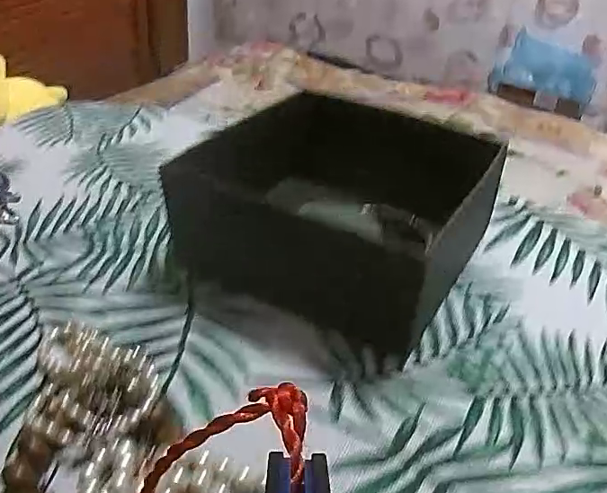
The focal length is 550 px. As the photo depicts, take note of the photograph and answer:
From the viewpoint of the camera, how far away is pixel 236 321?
9.61 inches

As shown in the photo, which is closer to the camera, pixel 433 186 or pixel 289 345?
pixel 289 345

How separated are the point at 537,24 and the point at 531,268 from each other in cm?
191.0

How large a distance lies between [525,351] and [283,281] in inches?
4.45

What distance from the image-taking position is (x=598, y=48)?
174.9cm

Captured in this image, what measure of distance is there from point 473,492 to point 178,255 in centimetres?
17.5

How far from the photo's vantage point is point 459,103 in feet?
4.437

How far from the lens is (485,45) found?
1.948 metres

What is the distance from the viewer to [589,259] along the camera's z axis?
29.6 centimetres

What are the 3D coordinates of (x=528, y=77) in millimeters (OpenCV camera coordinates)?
(805, -637, 1840)

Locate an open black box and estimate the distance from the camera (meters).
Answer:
[327,269], 0.220 meters

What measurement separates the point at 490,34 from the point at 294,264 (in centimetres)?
200.7

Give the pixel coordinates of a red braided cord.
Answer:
(201,440)

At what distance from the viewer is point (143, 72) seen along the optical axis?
56.30 inches

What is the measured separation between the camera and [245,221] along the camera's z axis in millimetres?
230

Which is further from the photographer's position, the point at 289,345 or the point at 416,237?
the point at 416,237

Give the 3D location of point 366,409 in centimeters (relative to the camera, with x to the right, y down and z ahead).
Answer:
(2.4, 6.2, 20.6)

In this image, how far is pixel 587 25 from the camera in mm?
1735
